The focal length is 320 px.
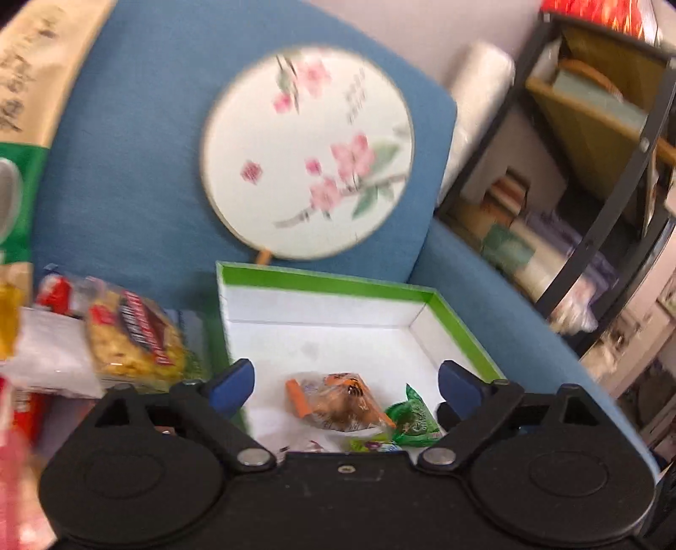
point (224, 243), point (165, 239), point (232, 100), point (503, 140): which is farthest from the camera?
point (503, 140)

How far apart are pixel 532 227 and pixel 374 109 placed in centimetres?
59.2

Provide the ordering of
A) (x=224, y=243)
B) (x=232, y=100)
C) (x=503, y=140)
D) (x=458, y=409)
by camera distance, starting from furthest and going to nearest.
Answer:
(x=503, y=140) > (x=224, y=243) > (x=232, y=100) > (x=458, y=409)

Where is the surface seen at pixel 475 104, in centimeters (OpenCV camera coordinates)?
(19.2, -27.6, 37.9)

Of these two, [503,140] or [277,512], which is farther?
[503,140]

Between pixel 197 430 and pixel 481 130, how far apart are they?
520 mm

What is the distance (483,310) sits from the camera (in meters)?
0.35

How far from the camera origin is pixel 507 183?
49.8 centimetres

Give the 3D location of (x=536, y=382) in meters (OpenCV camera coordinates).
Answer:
(0.203, 0.098, 0.282)

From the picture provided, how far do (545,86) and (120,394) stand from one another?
0.65m

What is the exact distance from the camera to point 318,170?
264 mm

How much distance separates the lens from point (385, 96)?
0.802 feet

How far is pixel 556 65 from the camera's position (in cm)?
36.6

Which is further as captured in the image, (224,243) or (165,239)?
(224,243)

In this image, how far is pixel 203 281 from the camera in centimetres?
27.8

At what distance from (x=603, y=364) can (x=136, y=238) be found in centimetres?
216.6

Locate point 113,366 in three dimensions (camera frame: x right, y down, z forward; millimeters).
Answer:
(-146, 47, 152)

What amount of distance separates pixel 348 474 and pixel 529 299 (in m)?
0.64

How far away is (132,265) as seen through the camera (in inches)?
9.14

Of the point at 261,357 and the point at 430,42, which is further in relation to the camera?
the point at 430,42

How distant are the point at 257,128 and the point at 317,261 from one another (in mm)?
153

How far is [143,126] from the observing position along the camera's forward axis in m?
0.19

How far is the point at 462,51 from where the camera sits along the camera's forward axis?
368 millimetres
